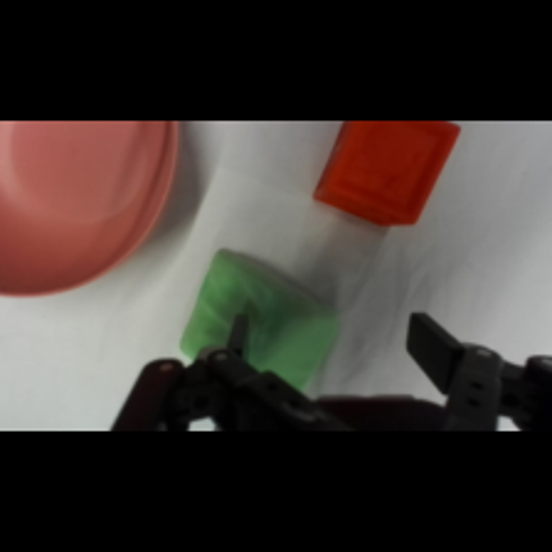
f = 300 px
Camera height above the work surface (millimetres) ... 220
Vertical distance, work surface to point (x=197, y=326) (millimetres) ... 23
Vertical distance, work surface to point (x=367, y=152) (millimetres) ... 50
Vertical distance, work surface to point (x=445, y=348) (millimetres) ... 106
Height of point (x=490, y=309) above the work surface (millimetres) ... 0
